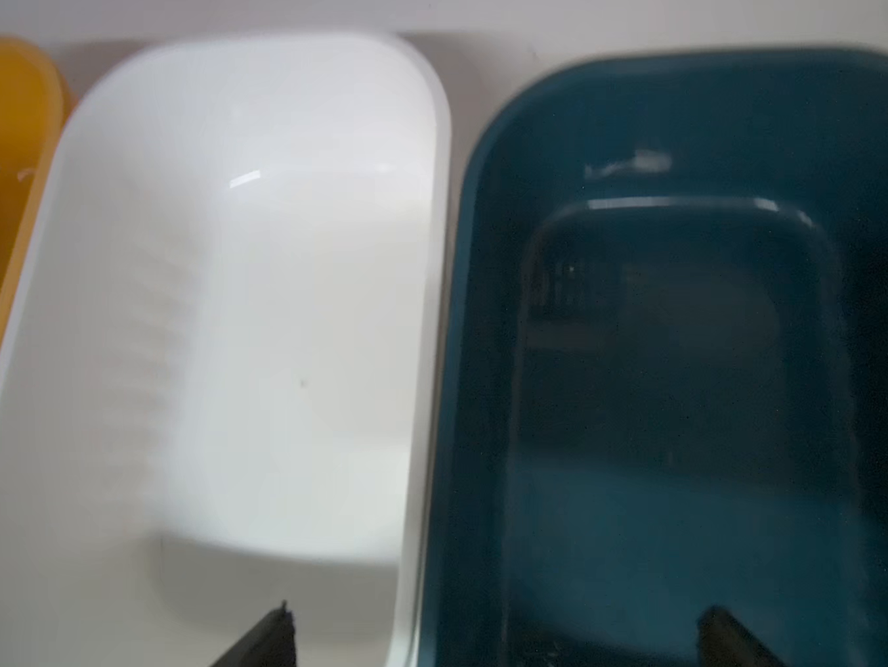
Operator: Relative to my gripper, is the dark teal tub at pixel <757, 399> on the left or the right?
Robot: That's right.
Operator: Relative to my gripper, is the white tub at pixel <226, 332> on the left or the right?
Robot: That's left.
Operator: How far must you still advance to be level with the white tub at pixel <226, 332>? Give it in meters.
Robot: 0.148 meters from the fingertips.
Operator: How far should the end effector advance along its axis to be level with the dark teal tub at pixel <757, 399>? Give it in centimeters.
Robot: Approximately 9.6 centimeters.
